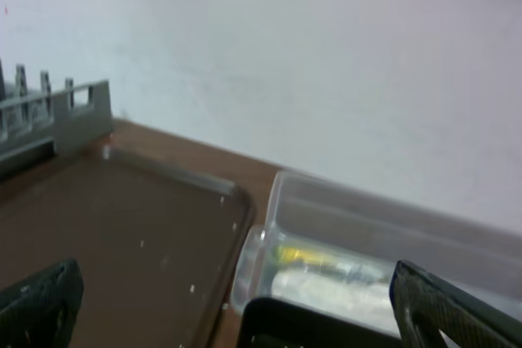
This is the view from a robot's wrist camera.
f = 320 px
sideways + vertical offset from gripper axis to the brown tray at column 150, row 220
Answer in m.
Left: 0.105 meters; down: 0.149 meters.
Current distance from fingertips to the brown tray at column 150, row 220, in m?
Roughly 0.320 meters.
